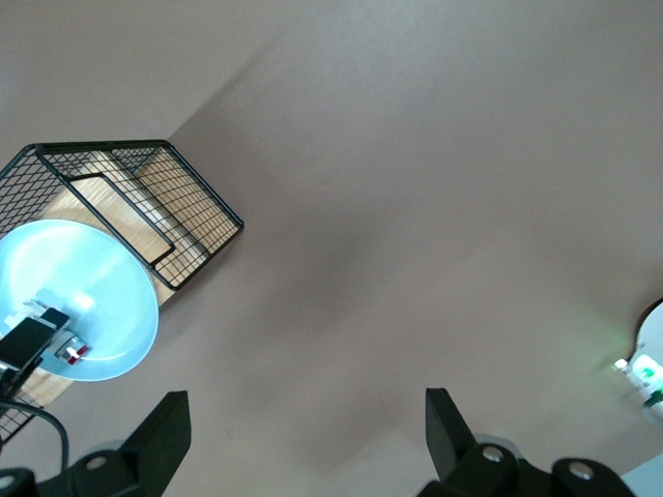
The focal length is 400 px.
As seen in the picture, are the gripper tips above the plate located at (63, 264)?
No.
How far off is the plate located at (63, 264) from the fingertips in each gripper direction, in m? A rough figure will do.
Left 0.27 meters, then up 0.02 meters, then forward 0.26 meters.
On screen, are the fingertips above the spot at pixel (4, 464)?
Yes.
